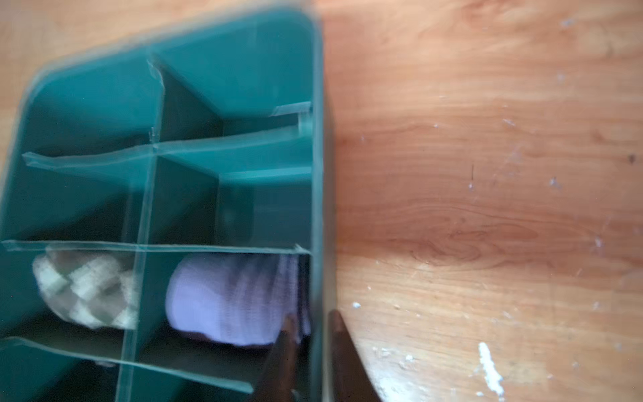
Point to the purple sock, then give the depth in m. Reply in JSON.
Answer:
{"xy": [229, 299], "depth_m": 0.126}

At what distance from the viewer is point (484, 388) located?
0.149 m

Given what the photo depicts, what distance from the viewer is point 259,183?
203mm

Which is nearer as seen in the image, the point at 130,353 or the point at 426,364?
the point at 130,353

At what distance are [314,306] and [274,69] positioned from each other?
143mm

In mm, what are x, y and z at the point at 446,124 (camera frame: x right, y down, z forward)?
(107, -53, 182)

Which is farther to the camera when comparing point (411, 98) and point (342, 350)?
point (411, 98)

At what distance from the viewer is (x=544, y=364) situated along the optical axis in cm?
14.4

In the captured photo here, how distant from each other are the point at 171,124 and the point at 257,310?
12.8 cm

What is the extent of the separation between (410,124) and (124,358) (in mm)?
240

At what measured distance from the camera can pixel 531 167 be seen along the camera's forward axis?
164 mm

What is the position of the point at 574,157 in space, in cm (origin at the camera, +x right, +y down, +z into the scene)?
(18.4, -2.5, 15.9)

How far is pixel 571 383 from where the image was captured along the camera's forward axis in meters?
0.140

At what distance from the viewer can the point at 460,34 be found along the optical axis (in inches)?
7.55

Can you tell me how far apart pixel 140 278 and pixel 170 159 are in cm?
7.2

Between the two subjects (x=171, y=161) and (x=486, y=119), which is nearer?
(x=171, y=161)

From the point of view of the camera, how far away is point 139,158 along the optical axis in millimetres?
154

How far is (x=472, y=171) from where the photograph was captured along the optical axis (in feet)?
0.565
